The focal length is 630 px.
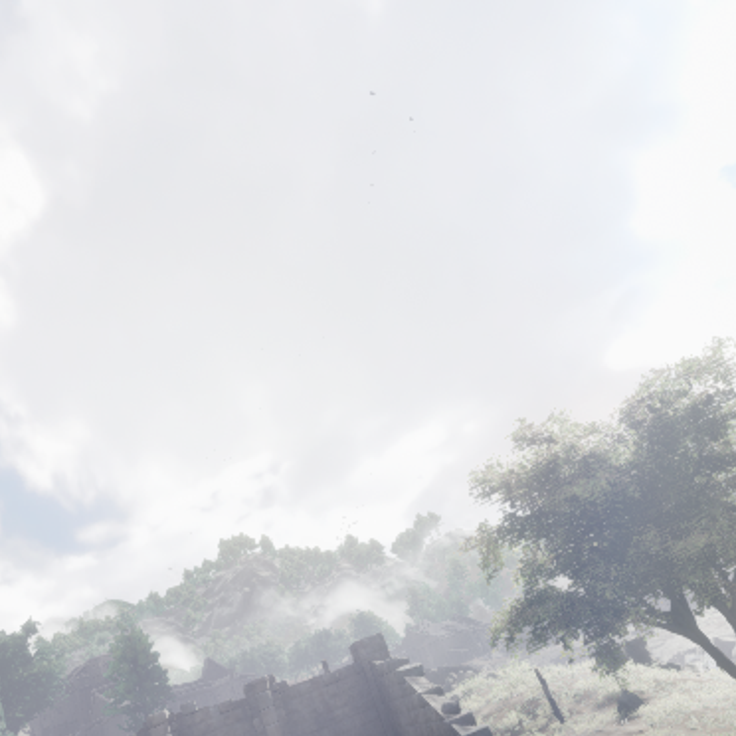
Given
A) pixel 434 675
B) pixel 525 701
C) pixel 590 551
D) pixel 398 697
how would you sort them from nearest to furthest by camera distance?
pixel 590 551 < pixel 398 697 < pixel 525 701 < pixel 434 675

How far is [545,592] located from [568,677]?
35.6ft

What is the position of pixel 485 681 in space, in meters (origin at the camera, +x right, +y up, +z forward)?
(6.37, -18.05, 35.59)

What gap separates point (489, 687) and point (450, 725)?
40.6ft

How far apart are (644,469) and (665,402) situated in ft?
7.80

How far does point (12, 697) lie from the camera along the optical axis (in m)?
47.7

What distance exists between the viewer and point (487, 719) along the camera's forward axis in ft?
87.6

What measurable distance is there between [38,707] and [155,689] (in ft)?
67.9

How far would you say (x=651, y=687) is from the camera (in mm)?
24060

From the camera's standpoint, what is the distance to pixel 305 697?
24.7m

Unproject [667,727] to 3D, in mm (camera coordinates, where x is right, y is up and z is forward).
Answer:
(8650, -10837, 19401)

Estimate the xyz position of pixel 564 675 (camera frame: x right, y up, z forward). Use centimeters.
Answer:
(836, -1379, 2825)

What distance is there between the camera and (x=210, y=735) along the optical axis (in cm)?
2314

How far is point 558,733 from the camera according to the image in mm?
21469

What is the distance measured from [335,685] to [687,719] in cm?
1246

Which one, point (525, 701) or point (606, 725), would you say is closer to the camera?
point (606, 725)

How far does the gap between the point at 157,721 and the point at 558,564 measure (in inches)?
623

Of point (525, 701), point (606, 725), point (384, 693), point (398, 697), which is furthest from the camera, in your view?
point (525, 701)

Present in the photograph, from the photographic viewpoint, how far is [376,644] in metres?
26.3

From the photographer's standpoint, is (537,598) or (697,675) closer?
(537,598)

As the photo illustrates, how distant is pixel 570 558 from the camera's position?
61.2 feet

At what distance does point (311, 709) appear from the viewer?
24553 millimetres

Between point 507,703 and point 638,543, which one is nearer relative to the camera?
point 638,543
